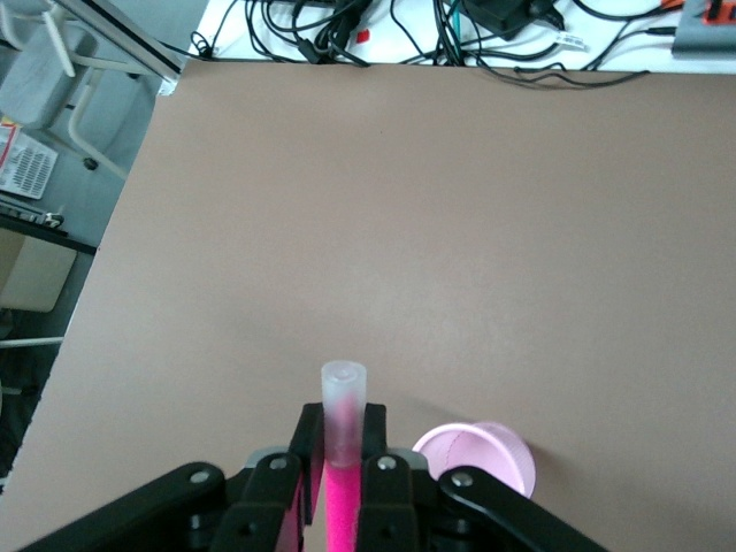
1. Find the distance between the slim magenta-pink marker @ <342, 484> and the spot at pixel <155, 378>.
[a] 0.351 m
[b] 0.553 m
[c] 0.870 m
[b]
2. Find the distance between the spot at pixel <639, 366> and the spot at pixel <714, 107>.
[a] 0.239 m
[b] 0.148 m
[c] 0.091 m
[a]
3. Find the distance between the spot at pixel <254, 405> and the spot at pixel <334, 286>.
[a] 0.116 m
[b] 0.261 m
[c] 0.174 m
[c]
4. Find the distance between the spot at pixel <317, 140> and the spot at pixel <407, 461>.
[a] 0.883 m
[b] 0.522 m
[b]
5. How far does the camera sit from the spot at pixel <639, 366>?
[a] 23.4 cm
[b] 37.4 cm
[b]
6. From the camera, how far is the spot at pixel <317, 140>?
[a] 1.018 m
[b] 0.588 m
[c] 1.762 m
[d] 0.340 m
[b]
